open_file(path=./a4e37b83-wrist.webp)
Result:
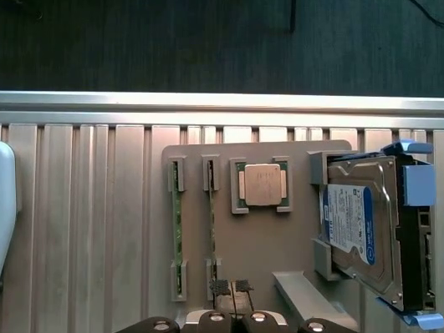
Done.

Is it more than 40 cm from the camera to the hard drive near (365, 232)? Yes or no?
No
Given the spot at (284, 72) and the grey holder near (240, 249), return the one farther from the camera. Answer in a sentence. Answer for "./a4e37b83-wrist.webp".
The spot at (284, 72) sits farther back.
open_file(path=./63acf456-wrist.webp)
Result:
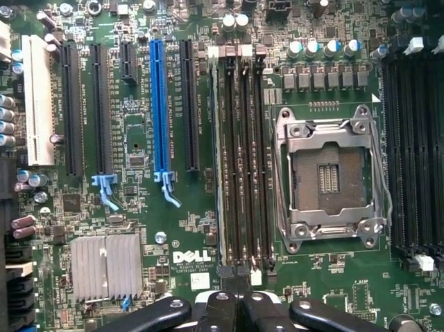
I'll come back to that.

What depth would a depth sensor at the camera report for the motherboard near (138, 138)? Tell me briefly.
Depth: 19.3 cm.
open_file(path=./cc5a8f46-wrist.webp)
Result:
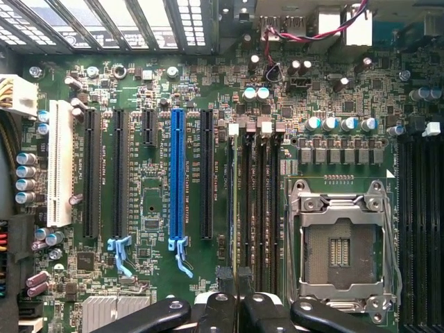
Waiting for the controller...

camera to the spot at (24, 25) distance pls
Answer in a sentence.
The camera is 16.3 cm from the spot at (24, 25).
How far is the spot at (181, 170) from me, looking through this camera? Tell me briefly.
Looks like 19.0 cm.
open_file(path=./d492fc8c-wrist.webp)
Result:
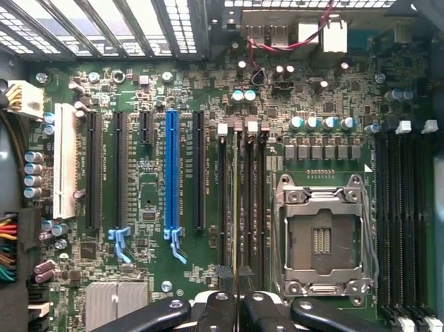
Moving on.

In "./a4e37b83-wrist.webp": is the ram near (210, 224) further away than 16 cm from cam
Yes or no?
Yes
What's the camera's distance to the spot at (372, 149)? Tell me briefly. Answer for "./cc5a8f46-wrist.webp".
Depth: 19.5 cm.
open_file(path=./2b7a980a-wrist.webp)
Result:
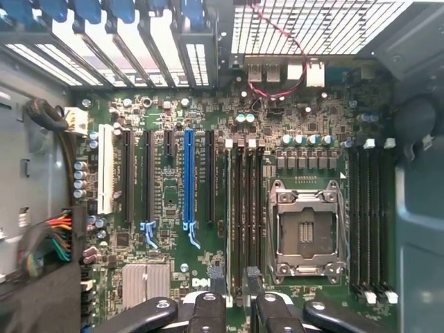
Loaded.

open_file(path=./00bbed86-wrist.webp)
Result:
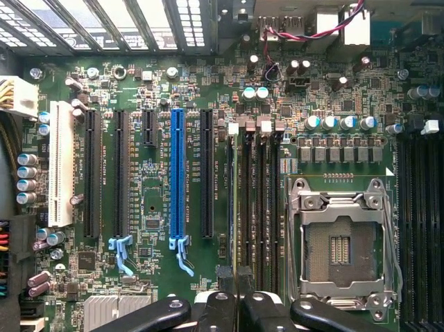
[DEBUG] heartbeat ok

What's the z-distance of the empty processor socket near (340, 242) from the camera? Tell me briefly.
Close to 19.5 cm.
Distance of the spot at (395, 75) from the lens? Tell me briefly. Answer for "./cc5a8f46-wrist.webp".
About 20.1 cm.
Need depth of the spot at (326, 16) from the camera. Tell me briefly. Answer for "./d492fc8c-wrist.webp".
Looks like 18.6 cm.
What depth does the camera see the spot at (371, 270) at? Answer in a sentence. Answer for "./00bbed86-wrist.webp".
I'd estimate 19.5 cm.
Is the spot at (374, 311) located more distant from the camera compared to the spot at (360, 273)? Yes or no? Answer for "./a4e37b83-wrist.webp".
Yes
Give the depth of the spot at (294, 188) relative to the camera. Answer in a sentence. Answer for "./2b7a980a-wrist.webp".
It's roughly 27.4 cm from the lens.
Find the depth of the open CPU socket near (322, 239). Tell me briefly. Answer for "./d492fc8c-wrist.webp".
Roughly 21.4 cm.
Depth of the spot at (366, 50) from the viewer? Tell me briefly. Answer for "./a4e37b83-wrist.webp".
Approximately 127.3 cm.
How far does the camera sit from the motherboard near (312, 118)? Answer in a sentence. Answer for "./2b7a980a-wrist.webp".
The depth is 27.7 cm.
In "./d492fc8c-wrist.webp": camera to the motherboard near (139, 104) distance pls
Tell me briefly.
Approximately 21.7 cm.
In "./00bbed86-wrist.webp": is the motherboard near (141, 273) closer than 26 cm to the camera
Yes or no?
Yes
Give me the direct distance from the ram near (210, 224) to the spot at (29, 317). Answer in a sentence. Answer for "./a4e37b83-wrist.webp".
They're about 22.1 cm apart.
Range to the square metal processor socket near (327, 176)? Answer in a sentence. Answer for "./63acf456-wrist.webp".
I'd estimate 19.3 cm.
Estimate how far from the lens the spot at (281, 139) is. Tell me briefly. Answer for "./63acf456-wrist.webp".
19.3 cm from the camera.
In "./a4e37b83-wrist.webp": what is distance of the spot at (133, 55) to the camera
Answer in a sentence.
The depth is 121.3 cm.
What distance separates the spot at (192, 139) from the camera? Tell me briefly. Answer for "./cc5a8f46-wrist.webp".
19.8 cm from the camera.
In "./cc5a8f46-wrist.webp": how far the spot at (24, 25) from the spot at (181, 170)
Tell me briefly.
About 12.9 cm, straight-line.
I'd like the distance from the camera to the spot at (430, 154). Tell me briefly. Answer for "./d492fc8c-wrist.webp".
Roughly 21.6 cm.
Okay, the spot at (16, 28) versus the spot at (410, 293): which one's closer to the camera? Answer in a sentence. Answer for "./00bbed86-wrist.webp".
The spot at (16, 28) is closer to the camera.
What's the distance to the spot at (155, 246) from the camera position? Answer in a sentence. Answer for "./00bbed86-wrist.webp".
I'd say 19.6 cm.
